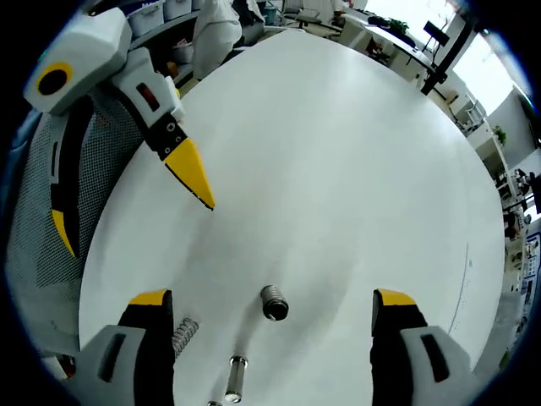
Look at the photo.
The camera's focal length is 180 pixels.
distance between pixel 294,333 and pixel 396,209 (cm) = 18.4
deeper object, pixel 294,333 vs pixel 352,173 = pixel 352,173
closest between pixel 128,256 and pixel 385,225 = pixel 128,256
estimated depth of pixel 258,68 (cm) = 23.6
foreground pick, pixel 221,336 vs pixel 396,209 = pixel 221,336
